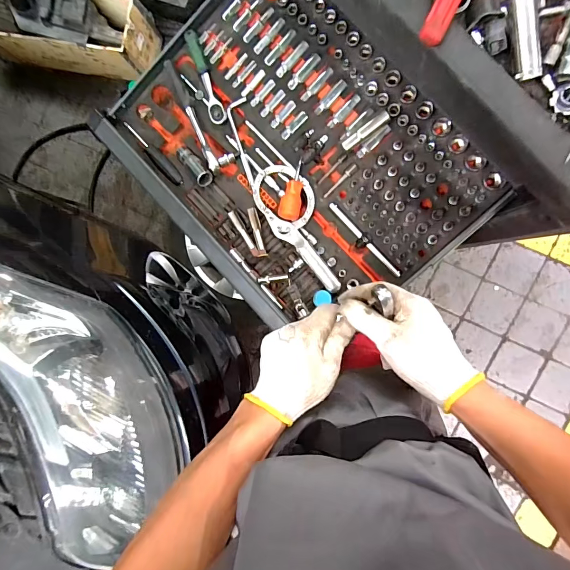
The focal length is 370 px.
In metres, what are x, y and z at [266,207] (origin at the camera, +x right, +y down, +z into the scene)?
(-0.030, -0.125, 0.598)

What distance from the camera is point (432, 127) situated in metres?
0.554

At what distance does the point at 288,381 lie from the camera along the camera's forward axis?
0.409 m

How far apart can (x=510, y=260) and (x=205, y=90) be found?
3.764 feet

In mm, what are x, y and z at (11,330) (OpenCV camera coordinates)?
(-401, 67, 541)

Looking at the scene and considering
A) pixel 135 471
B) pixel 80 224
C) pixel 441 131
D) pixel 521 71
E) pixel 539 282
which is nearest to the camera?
pixel 521 71

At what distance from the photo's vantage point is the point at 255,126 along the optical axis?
0.602 metres

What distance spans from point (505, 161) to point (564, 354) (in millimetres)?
1157

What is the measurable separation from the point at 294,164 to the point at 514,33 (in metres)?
0.316

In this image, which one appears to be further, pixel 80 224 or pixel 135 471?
pixel 80 224

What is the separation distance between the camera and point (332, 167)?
589mm

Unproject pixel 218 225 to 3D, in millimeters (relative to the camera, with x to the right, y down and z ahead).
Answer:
(-113, -101, 625)

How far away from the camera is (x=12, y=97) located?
155.5 cm

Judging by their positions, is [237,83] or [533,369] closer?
[237,83]

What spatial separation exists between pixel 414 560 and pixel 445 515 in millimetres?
51

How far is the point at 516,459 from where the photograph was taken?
0.336 meters

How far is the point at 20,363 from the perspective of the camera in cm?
50.9

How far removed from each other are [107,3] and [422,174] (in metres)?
1.284

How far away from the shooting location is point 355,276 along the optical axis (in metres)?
0.580

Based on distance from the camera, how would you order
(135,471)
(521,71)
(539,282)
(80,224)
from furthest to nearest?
1. (539,282)
2. (80,224)
3. (135,471)
4. (521,71)

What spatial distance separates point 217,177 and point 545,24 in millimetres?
457

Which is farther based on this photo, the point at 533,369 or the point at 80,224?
the point at 533,369

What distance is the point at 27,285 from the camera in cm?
53.1
